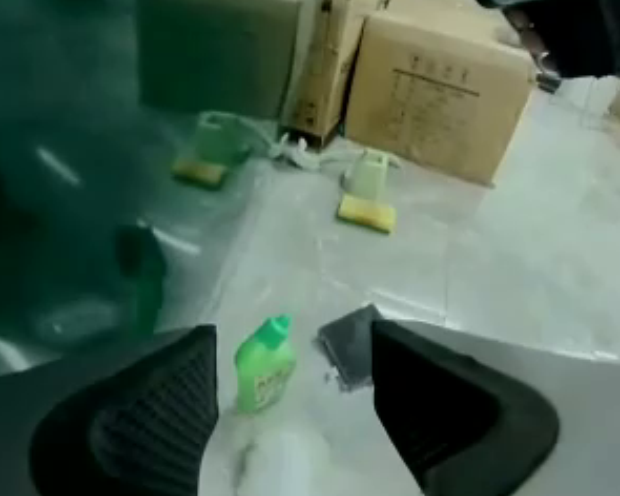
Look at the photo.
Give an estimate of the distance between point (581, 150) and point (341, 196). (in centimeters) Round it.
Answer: My estimate is 159 cm.
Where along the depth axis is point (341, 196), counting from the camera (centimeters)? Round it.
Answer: I'd say 87 cm.
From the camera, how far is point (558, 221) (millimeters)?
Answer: Approximately 930 mm.
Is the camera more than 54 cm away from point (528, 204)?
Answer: yes
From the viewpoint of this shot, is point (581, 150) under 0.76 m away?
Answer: no
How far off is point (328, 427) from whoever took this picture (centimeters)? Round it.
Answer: Looks like 48 cm.
